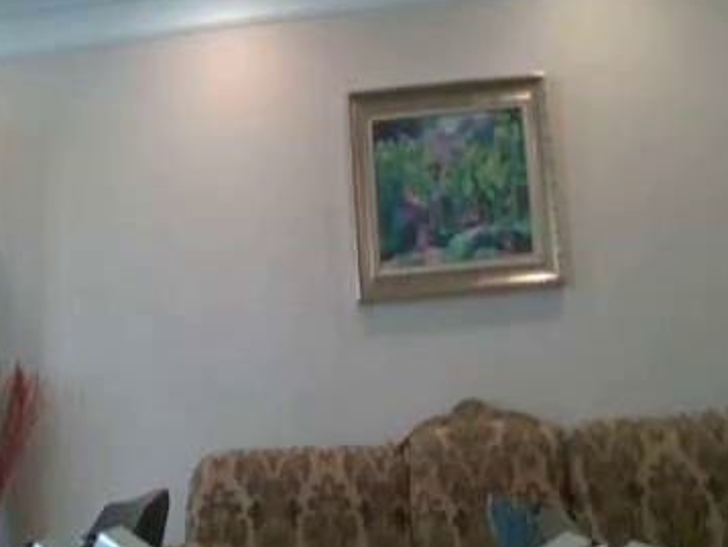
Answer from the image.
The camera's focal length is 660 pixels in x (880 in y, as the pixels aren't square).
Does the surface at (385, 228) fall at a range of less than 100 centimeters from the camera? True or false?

False

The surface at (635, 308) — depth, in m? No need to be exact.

2.71 meters

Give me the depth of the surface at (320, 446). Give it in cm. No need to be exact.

257 centimeters

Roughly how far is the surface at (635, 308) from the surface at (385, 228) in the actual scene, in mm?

1003 millimeters

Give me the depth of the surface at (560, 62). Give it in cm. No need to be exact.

288 centimeters

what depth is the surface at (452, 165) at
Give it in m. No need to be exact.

2.77 meters

